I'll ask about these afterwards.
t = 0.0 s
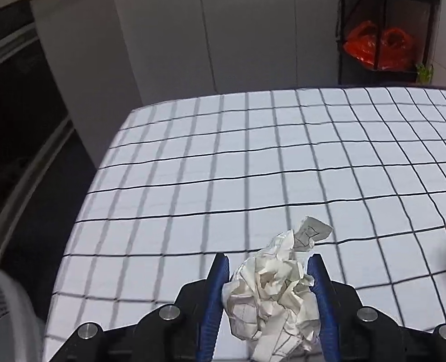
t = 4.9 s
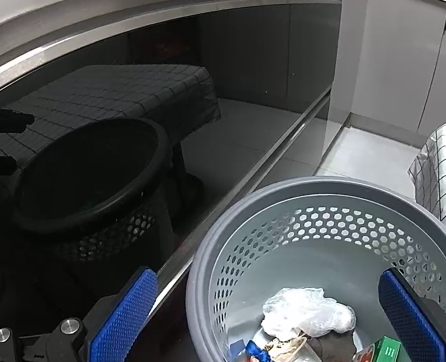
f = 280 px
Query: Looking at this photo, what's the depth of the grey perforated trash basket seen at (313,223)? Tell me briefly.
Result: The grey perforated trash basket seen at (313,223) sits about 0.318 m away.
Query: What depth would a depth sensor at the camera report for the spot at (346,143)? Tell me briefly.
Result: Its depth is about 1.163 m.
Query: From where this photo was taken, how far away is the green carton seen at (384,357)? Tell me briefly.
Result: Looks like 0.238 m.
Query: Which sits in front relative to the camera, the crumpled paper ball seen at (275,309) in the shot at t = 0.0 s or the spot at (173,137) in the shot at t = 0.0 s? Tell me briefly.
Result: The crumpled paper ball seen at (275,309) in the shot at t = 0.0 s sits closer.
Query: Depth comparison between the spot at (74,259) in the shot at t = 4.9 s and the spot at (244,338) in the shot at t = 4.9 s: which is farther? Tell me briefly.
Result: The spot at (244,338) in the shot at t = 4.9 s is farther.
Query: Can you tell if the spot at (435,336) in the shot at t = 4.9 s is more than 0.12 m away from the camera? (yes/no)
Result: no
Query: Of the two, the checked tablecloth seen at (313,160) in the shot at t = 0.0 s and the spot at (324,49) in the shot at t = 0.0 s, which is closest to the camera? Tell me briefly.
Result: The checked tablecloth seen at (313,160) in the shot at t = 0.0 s.
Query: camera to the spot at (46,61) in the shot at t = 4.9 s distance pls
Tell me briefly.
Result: It's roughly 0.130 m from the lens.
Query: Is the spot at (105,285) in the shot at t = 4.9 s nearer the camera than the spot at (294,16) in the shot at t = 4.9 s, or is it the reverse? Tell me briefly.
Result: The spot at (105,285) in the shot at t = 4.9 s, I think.
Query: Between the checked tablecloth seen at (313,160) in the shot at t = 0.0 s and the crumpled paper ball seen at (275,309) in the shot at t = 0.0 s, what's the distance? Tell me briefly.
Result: It comes to 0.232 m.
